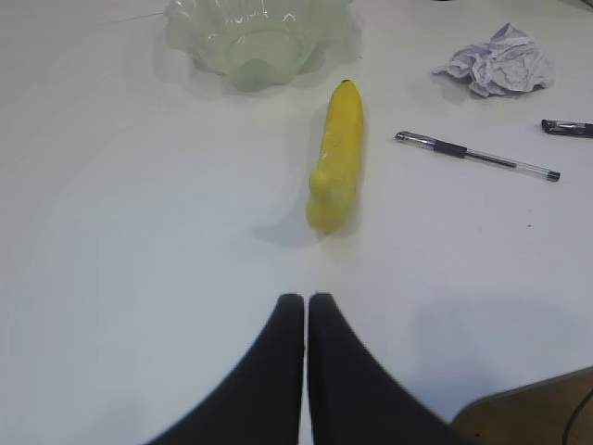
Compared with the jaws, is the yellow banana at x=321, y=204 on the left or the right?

right

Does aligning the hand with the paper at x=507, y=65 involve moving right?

yes

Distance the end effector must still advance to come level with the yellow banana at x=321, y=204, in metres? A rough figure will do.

approximately 0.21 m

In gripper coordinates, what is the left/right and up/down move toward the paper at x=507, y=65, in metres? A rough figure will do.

right 0.21 m / up 0.04 m

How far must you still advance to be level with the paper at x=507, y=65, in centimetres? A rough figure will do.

approximately 39 cm

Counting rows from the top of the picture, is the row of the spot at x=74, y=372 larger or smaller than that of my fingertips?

larger

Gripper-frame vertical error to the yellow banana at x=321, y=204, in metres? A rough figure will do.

down 0.04 m

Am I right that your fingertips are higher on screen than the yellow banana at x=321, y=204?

no

